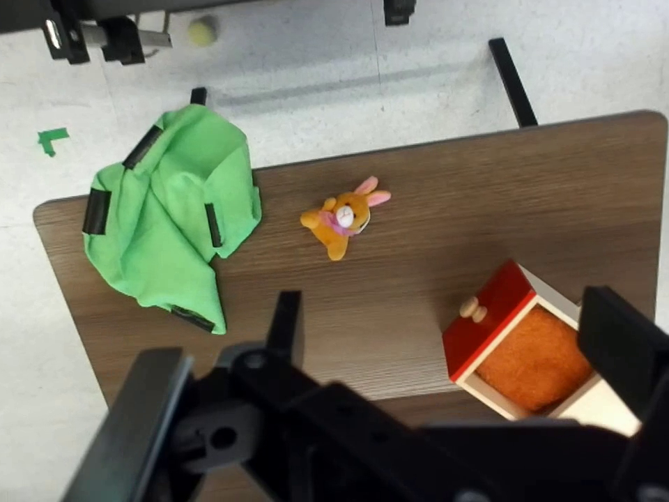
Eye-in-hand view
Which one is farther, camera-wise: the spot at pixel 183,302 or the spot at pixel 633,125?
The spot at pixel 183,302
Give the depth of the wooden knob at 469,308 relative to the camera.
0.498 metres
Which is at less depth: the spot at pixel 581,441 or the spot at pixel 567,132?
The spot at pixel 581,441
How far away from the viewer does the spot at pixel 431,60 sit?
1.100 metres
